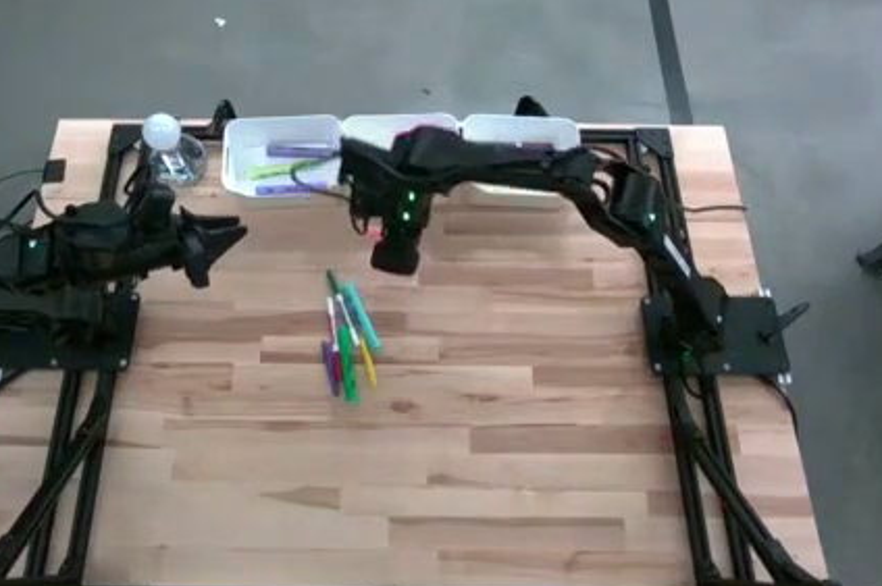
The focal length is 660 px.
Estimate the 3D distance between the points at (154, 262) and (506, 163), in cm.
44.6
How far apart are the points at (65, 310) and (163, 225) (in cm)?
21.6
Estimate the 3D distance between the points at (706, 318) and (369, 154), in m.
0.504
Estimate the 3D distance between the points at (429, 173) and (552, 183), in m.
0.144
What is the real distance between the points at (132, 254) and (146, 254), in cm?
1.7
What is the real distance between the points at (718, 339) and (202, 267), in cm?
72.1
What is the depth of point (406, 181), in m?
0.814
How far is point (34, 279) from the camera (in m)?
0.763
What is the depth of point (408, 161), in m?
0.801
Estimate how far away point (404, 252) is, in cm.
94.0
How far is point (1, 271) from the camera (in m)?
0.761
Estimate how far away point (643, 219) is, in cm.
74.1
